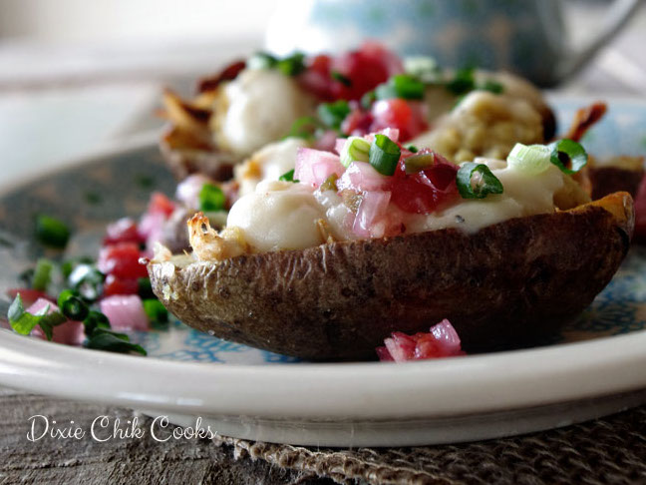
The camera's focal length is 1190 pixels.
Input: Need depth of the chopped green onion at pixel (112,341) from the camera.
Output: 0.255 m
Input: What depth does the camera see the melted white cheese at pixel (308,207) at?
Output: 0.240 m
Input: If I'm looking through this camera, how far away is the baked potato half at pixel (408,284)?
Output: 0.232 m
Input: Tell me how far into the scene the green onion slice at pixel (33,320) sits, measured from the camera.
Output: 0.255 m
Input: From where this photo was taken, how far away is the diced red onion at pixel (61,330)?
Output: 0.265 m
